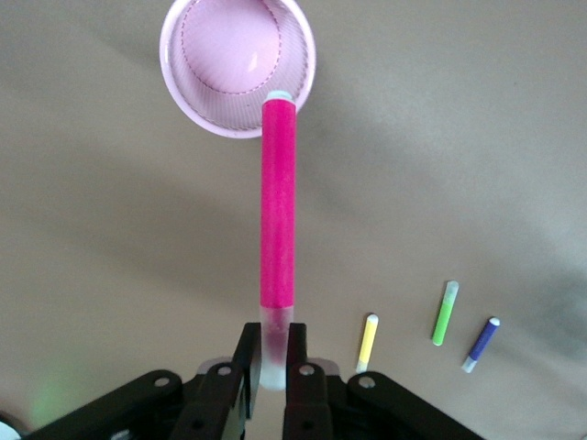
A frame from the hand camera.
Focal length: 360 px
[request] When you look at this picture and think about how far things are from the camera, which would you say is nearer, the spot at column 28, row 312 or the cup at column 238, row 65?
[reply] The cup at column 238, row 65.
[request] Estimate how far from the lens the spot at column 288, row 242 is.
[reply] Approx. 14.9 cm.
[request] Roughly how much farther back than the spot at column 281, row 388 is the spot at column 190, row 100?
[reply] Approx. 7.0 cm.
[request] Distance of the spot at column 454, row 202 from the lens?
[reply] Approx. 42.1 cm.
